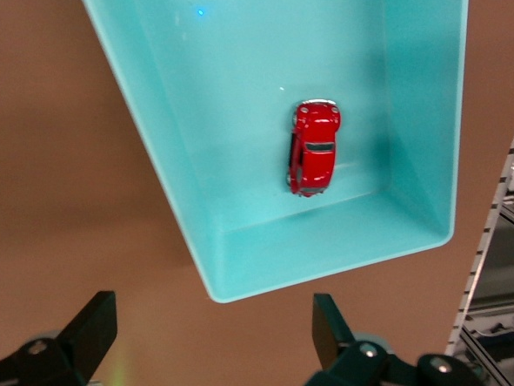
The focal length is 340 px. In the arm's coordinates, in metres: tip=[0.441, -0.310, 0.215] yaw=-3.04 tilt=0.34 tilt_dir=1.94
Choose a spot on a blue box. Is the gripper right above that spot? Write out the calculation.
Blue box: at (161, 164)
Going straight down, the gripper lands at: (207, 146)
Gap right in the picture ≈ -0.037 m
Gap up in the picture ≈ 0.021 m (as if seen from straight overhead; perspective puts the point's pixel below the landing spot)
Picture right, in the arm's axes = (cos(yaw), sin(yaw)) = (cos(-3.04), sin(-3.04)) = (-0.995, -0.101)
Picture up, in the arm's axes = (-sin(yaw), cos(yaw)) = (0.101, -0.995)
Move = gap right × picture right + gap up × picture up = -0.037 × (-0.995, -0.101) + 0.021 × (0.101, -0.995) = (0.039, -0.017) m
Target = tip + move = (0.441, -0.310) + (0.039, -0.017) = (0.480, -0.327) m
Length of the move = √(0.039² + (-0.017)²) = 0.043 m
Lined up (within 0.02 m)? 0.043 ≥ 0.02, so no
